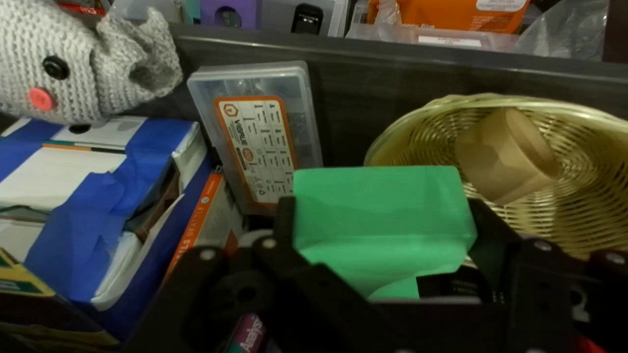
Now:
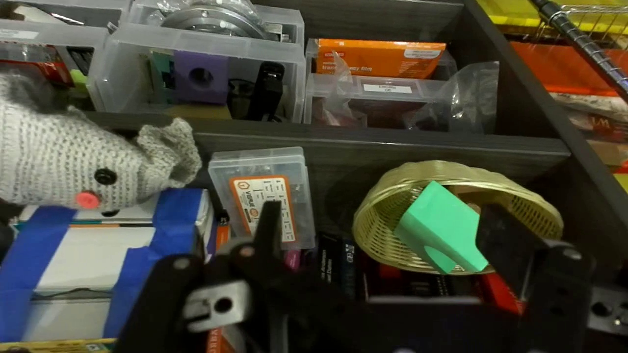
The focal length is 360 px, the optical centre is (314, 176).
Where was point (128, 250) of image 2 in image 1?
[89, 174]
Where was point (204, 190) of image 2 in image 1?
[194, 123]
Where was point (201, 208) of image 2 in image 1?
[184, 140]
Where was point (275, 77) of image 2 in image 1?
[312, 22]
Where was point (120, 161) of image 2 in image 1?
[68, 44]
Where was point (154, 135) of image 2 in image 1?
[122, 28]
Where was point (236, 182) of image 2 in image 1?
[222, 105]
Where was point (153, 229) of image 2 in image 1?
[124, 156]
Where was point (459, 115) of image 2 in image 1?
hidden
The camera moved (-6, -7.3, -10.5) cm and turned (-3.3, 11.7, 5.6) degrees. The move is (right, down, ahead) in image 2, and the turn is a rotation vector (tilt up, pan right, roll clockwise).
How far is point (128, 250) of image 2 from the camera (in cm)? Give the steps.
Match in image 1: (89, 174)
Lens distortion: small
Without the rotation = (89, 174) rotated by (3.3, -11.7, -5.6) degrees = (-30, 181)
Parallax in x = -30 − 128 = -158 px
Pixels from centre = -30 − 314 = -344 px
Depth = (focal length × move right − pixels from centre × move ahead) / parallax = (360 × (-6) − (-344) × (-10.5)) / (-158) = (-2160 − 3612) / (-158) = -5772 / (-158) = 36.5 cm
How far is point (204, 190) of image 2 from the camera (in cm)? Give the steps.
Match in image 1: (194, 123)
Lens distortion: small
Without the rotation = (194, 123) rotated by (3.3, -11.7, -5.6) degrees = (97, 112)
Parallax in x = 97 − 204 = -107 px
Pixels from centre = 97 − 314 = -217 px
Depth = (focal length × move right − pixels from centre × move ahead) / parallax = (360 × (-6) − (-217) × (-10.5)) / (-107) = (-2160 − 2278.5) / (-107) = -4438.5 / (-107) = 41.5 cm
